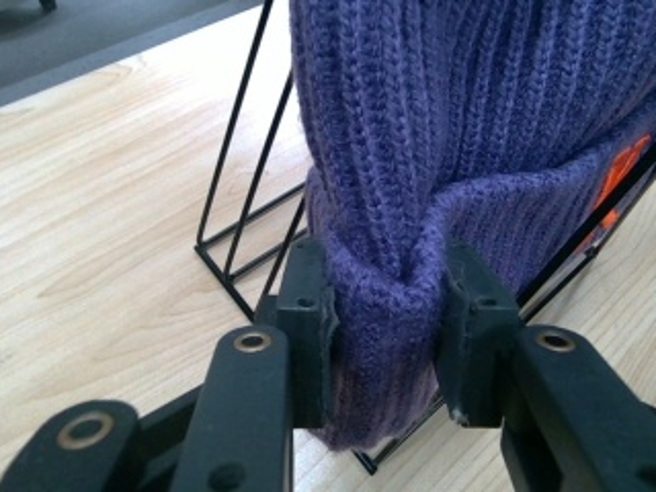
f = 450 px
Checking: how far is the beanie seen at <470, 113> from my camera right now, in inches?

about 3.3 in

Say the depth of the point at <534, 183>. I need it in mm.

about 90 mm

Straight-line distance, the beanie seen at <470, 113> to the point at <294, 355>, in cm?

about 5.5 cm

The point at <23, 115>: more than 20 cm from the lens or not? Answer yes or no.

yes

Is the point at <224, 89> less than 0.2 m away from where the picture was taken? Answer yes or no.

no

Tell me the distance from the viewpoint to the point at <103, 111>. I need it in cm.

about 34.3 cm

